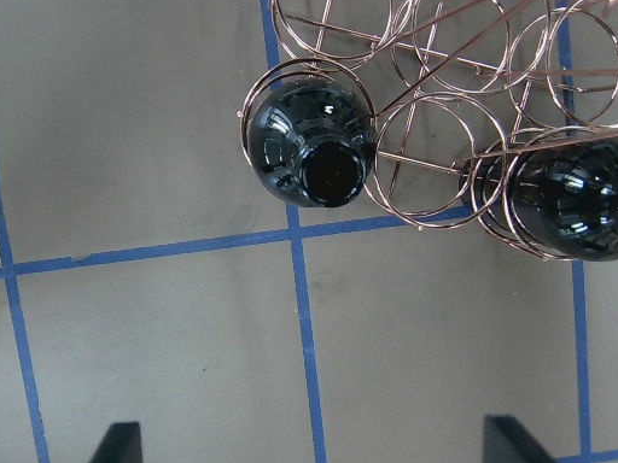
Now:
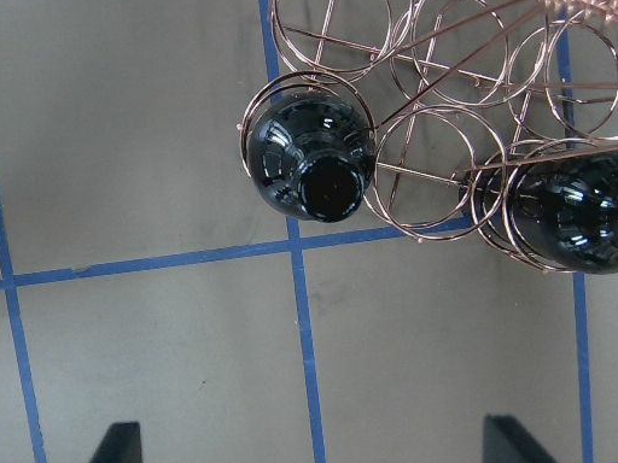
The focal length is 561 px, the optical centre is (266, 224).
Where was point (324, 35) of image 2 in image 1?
[324, 23]
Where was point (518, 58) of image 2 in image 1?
[519, 46]
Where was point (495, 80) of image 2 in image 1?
[496, 68]
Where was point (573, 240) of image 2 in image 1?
[574, 227]
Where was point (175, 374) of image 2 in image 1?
[175, 362]
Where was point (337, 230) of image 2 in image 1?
[337, 219]
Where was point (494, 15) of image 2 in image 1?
[494, 1]
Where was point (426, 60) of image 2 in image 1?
[427, 48]
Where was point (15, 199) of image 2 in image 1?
[14, 187]
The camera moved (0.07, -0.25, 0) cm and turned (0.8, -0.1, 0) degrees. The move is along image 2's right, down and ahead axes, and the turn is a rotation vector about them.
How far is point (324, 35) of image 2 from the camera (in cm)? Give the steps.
Same point in image 1: (324, 23)
Lens distortion: small
Without the rotation = (324, 23) rotated by (-0.8, 0.1, 0) degrees = (325, 32)
Shift in y = 32 - 35 = -3 px, too small to triangulate
Depth ≈ 44.7 cm
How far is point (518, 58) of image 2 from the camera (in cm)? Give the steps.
Same point in image 1: (519, 46)
Lens distortion: small
Without the rotation = (519, 46) rotated by (-0.8, 0.1, 0) degrees = (519, 54)
Shift in y = 54 - 58 = -4 px, too small to triangulate
Depth ≈ 44.8 cm
